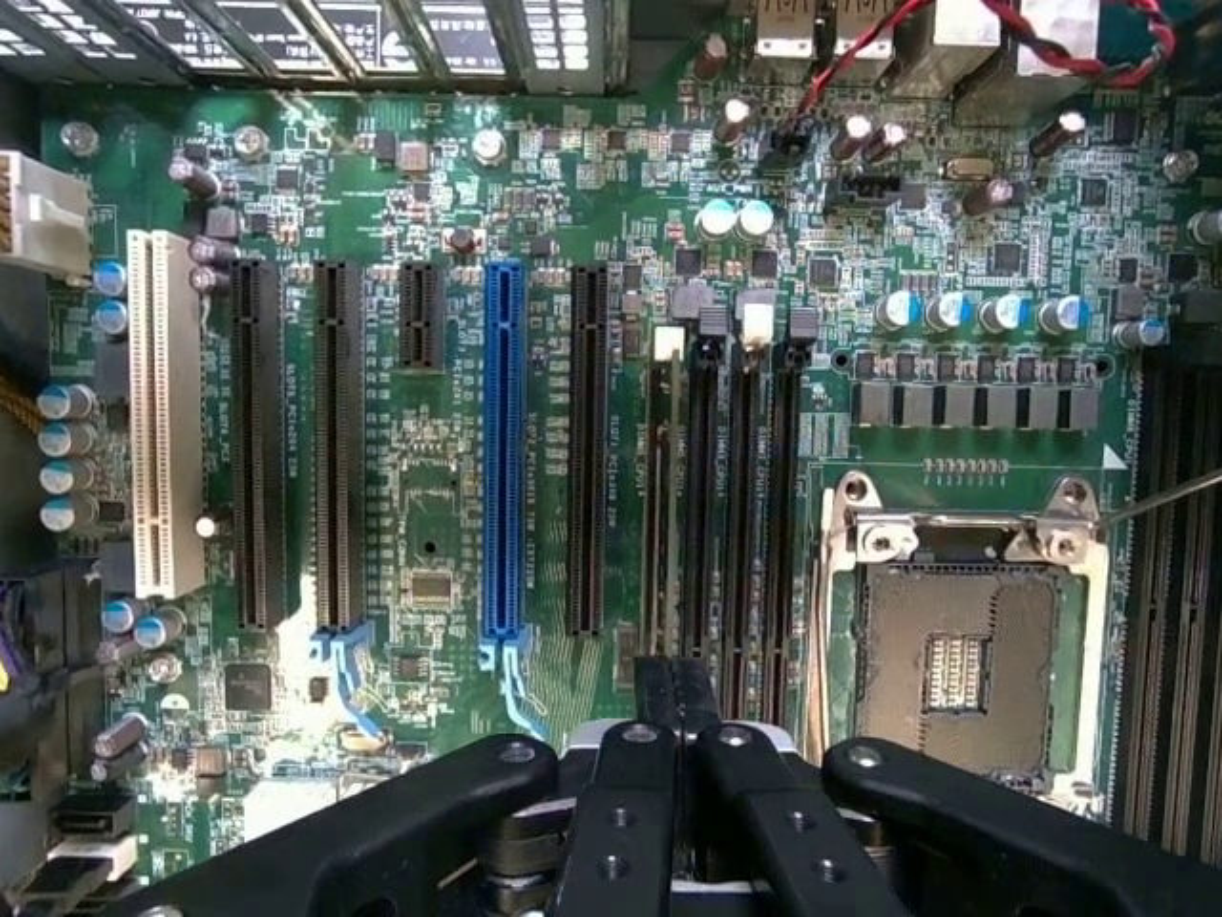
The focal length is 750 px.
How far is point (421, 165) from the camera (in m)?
0.182
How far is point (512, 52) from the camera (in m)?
0.162
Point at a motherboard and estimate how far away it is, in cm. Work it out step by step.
Position in the image: (499, 400)
Opposite edges: (62, 486), (1137, 430)
Span in the image = sqrt((1137 - 62)**2 + (486 - 430)**2) = 1076 px
Physical span ~ 26.6 cm
Depth = focal length * physical span / span in the image = 750 * 26.6 / 1076 = 18.5 cm
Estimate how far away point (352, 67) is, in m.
0.173
